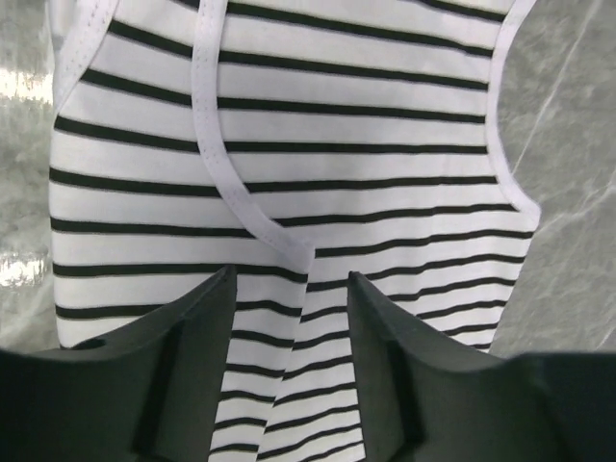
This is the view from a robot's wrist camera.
Query: the camera and the spot at pixel (293, 210) less than 40 cm apart?
1: No
2: Yes
Result: 2
Query: Compute the norm of the vector from the spot at pixel (316, 339) to the spot at pixel (293, 210).
1: 8.1 cm
2: 16.8 cm
Result: 1
Query: Which one's nearer, the spot at pixel (236, 258) or the spot at pixel (316, 339)?
1: the spot at pixel (316, 339)
2: the spot at pixel (236, 258)
Result: 2
Query: How far away does the spot at pixel (537, 125) sit from the point where this was shot?
1: 24.9 cm
2: 12.0 cm
Result: 1
Query: Next, the distance between the spot at pixel (303, 285) and the spot at pixel (517, 316).
1: 31.4 cm
2: 20.4 cm
Result: 2
Query: Ranking the spot at pixel (517, 316) and the spot at pixel (247, 212) by distance from the camera, which comes out farther?
1: the spot at pixel (247, 212)
2: the spot at pixel (517, 316)
Result: 2
